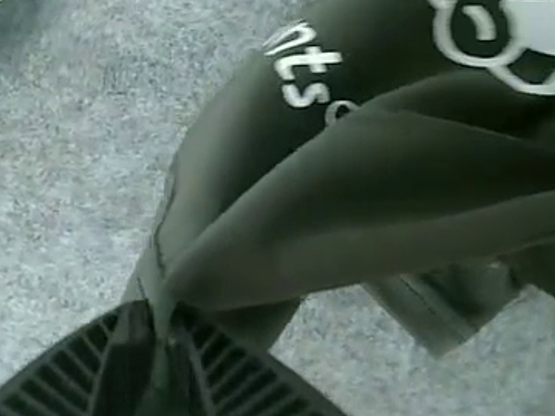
Tell me the distance from the camera to the spot at pixel [81, 271]. Use cm. Round it.
=> 24
Tell me the distance from the camera to the spot at pixel [125, 3]. Use cm. Round it.
=> 22
Tell me the distance from the camera to the spot at pixel [132, 75]. Use cm. Round it.
=> 22
Tell me the distance from the camera to the spot at pixel [331, 303]. Use cm. Round it.
=> 25
Tell me the distance from the camera to the spot at pixel [252, 42]. Use cm. Round it.
=> 23
Tell me the distance from the camera to the spot at pixel [57, 223]. Use cm. Round it.
=> 24
